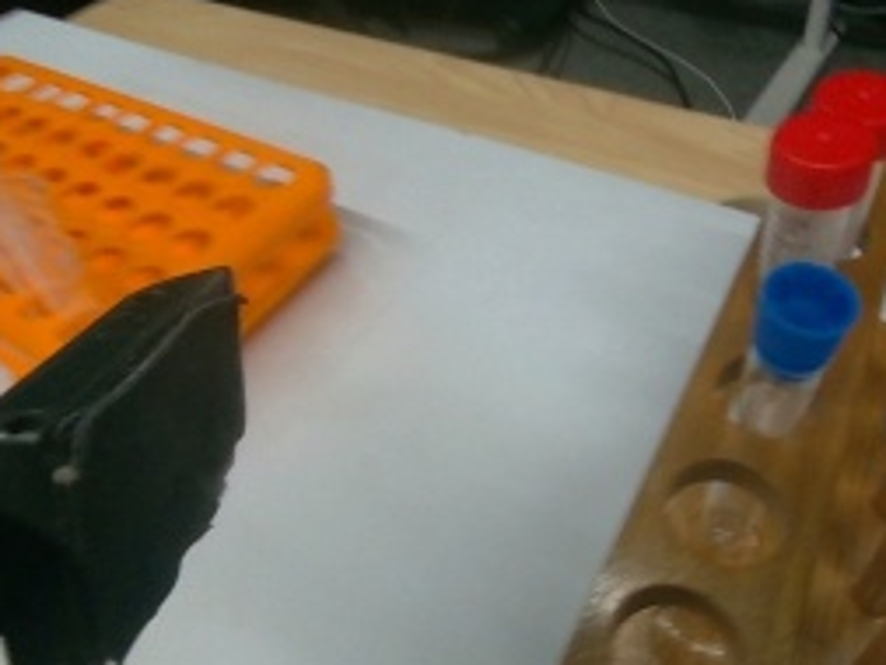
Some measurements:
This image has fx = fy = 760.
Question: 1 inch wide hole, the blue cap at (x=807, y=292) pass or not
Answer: yes

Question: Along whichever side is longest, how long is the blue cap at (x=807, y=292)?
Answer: ~0.8 inches

